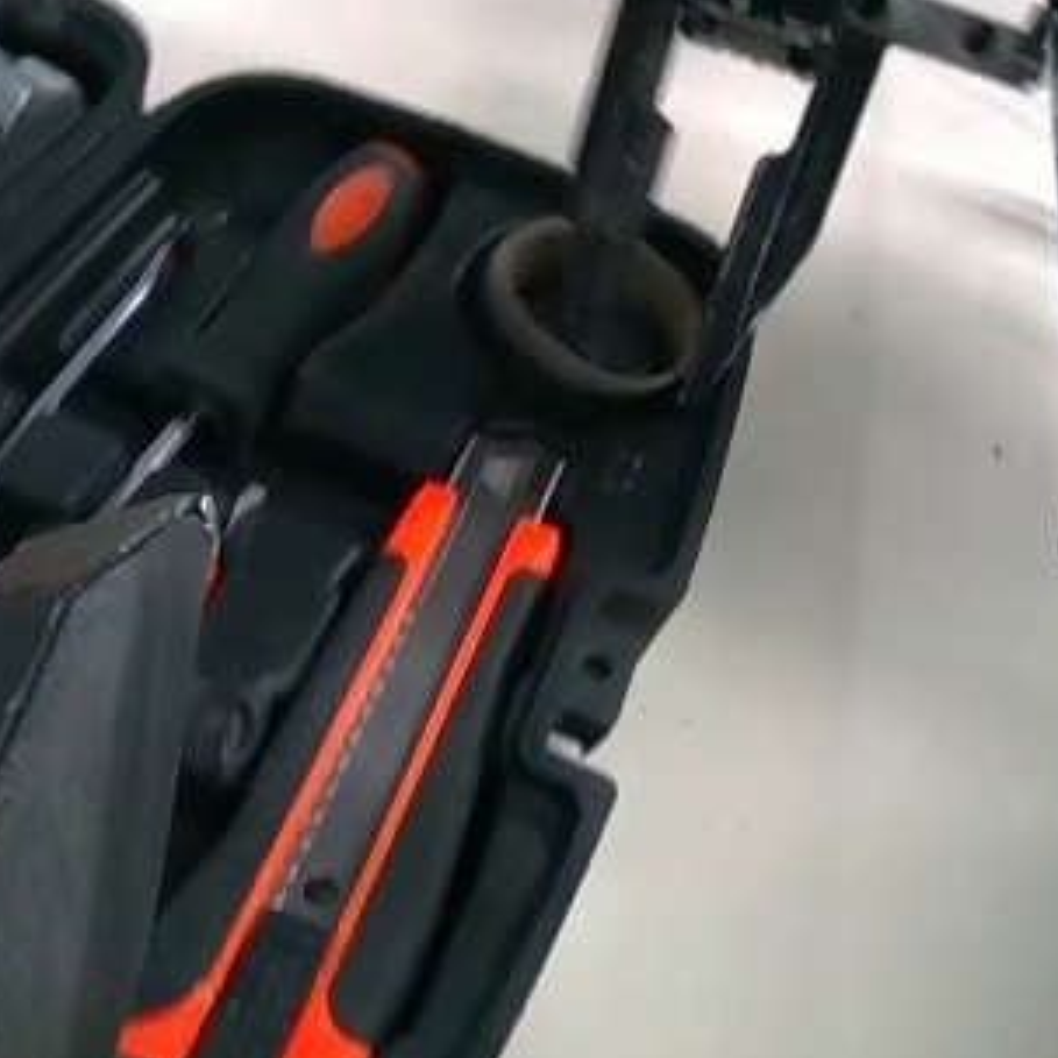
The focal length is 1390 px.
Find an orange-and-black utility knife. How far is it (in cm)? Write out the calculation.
Pixel: (298, 937)
Opposite edges: (265, 759), (456, 861)
Apparent size = √((456 - 265)² + (861 - 759)²) = 217 px
Physical size ≈ 3.3 cm
Depth = focal length · physical size / apparent size = 1390 · 3.3 / 217 = 21.1 cm
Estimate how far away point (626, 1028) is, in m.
0.214
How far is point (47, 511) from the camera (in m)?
0.232
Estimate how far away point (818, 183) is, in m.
0.253
